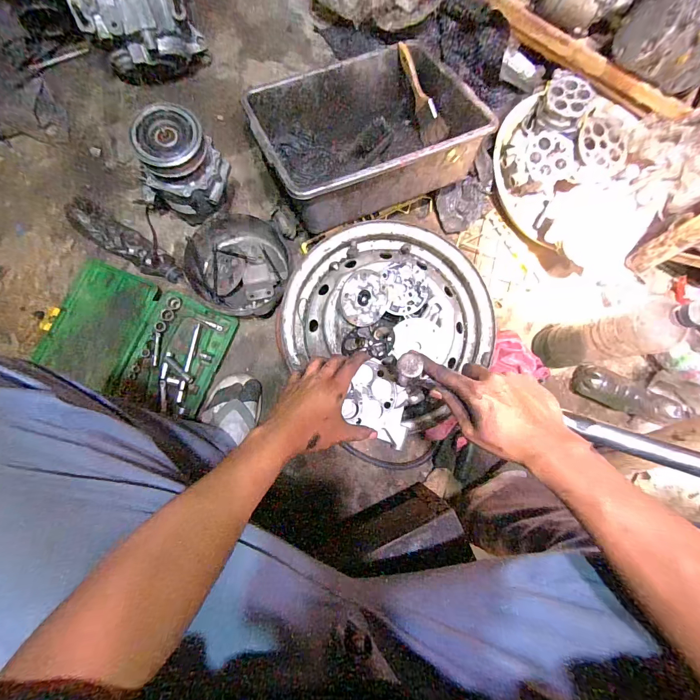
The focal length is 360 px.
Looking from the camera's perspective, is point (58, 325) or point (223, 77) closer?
point (58, 325)

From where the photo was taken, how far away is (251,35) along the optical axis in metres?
0.82

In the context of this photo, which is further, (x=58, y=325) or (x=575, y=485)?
(x=58, y=325)

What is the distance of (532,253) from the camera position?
2.488 ft

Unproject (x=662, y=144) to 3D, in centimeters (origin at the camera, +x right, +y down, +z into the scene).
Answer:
(65.9, -43.4, 76.6)

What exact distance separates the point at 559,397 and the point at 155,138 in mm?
876

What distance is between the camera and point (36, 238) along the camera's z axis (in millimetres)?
713

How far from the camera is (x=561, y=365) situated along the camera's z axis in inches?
28.23

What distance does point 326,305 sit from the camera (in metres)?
0.60

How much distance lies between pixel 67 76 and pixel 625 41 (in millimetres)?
1111

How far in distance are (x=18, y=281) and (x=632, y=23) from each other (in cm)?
127.3

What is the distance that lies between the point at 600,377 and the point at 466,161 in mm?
486

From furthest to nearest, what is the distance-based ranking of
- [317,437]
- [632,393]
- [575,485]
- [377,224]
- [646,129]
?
[646,129] > [632,393] > [377,224] > [317,437] > [575,485]

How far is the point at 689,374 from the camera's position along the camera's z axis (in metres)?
0.71

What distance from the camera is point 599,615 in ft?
1.05

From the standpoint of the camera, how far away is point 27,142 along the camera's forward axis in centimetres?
73.9

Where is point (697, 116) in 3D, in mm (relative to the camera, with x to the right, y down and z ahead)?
(679, -456, 710)

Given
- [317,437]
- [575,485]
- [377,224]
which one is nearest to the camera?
[575,485]

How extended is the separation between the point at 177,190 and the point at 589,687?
81.4cm

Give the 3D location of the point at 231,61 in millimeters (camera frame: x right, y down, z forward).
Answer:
(-261, -639, 804)

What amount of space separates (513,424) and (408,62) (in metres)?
0.73

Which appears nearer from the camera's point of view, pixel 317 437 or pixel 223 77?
pixel 317 437

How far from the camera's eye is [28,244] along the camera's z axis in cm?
71.4
